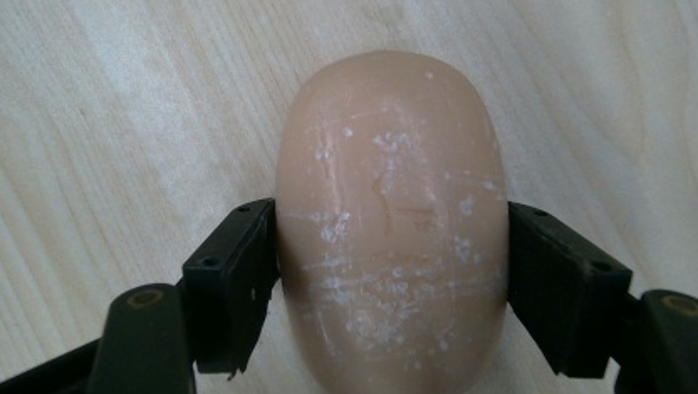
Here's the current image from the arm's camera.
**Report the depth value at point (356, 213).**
7.2 centimetres

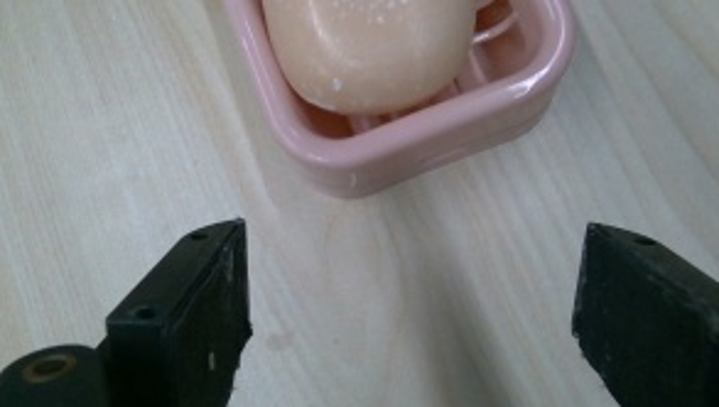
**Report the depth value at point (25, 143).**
18.3 centimetres

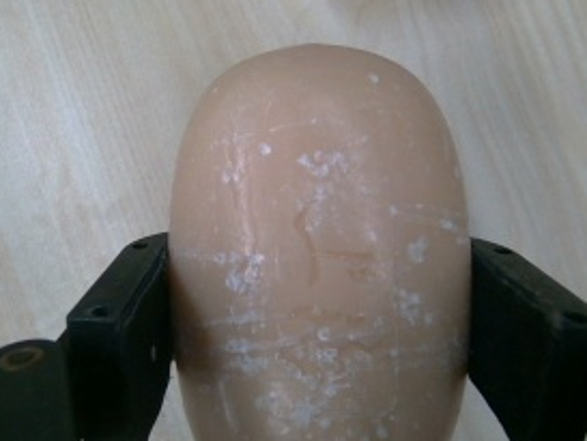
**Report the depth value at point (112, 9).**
15.4 centimetres

